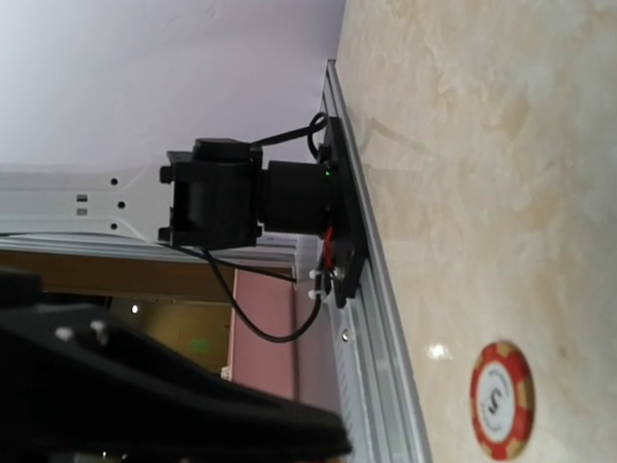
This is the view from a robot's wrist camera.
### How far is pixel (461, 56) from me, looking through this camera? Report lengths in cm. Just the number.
21.8

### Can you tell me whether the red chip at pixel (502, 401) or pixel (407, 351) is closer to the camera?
red chip at pixel (502, 401)

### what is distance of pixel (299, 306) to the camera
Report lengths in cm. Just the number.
67.3

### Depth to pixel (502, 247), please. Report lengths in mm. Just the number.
176

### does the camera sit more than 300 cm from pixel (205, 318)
yes

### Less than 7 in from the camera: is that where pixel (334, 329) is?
no

